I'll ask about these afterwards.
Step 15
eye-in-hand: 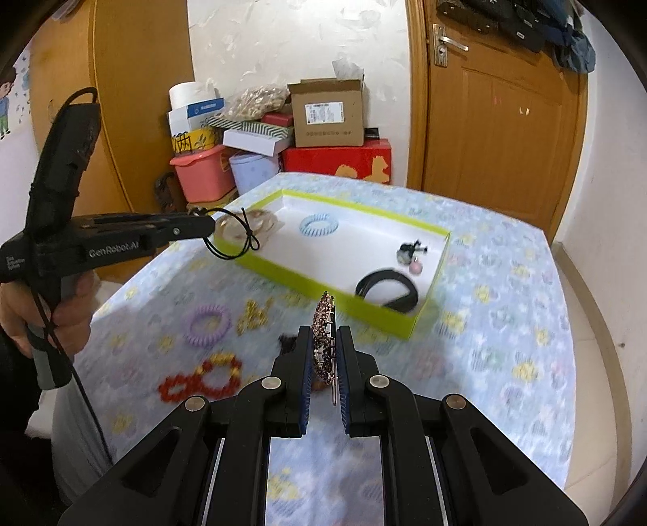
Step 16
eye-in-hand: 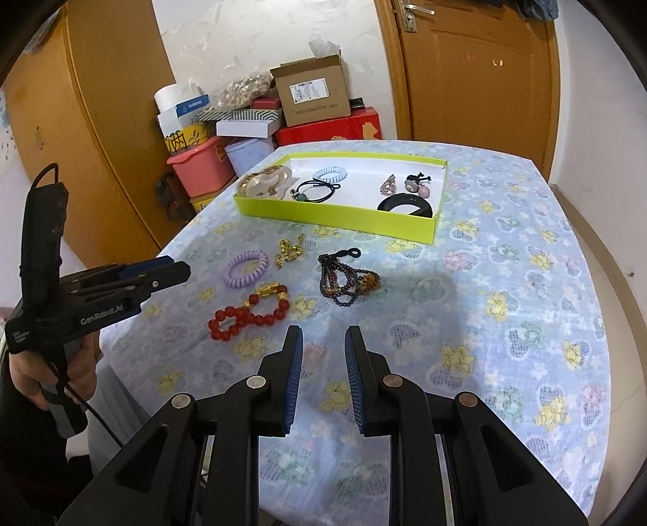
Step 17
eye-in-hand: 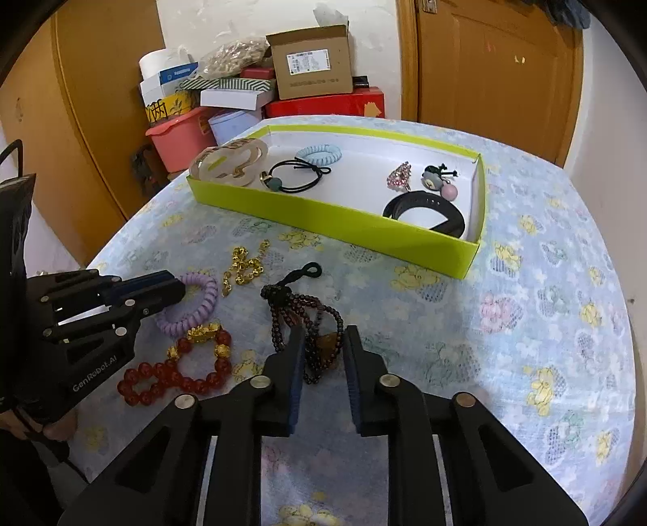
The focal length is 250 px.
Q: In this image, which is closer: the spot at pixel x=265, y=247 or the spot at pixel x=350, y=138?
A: The spot at pixel x=265, y=247 is closer to the camera.
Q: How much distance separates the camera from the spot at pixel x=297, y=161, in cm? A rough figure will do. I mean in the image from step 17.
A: The spot at pixel x=297, y=161 sits about 25 centimeters away.
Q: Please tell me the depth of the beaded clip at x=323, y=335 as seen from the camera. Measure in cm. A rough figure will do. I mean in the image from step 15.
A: 12 centimeters, roughly.
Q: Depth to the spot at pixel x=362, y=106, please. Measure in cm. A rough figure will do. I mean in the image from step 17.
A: 68 centimeters from the camera.
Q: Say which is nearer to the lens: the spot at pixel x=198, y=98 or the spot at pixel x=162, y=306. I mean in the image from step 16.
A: Closer: the spot at pixel x=162, y=306
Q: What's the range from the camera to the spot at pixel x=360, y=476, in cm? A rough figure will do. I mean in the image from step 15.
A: Its depth is about 13 centimeters.
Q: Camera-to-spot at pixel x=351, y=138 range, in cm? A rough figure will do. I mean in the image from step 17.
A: 26 centimeters, roughly.
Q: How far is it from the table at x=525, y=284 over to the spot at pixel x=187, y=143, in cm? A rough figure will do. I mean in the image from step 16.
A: About 106 centimeters.
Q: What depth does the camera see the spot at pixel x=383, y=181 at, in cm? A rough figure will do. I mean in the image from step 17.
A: It's about 23 centimeters away.
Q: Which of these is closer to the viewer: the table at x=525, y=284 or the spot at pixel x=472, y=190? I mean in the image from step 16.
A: The closer one is the table at x=525, y=284.
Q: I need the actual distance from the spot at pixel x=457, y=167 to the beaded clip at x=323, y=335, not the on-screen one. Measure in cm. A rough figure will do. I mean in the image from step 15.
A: Estimated: 104 centimeters.
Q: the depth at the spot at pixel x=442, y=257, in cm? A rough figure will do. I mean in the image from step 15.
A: It's about 28 centimeters away.
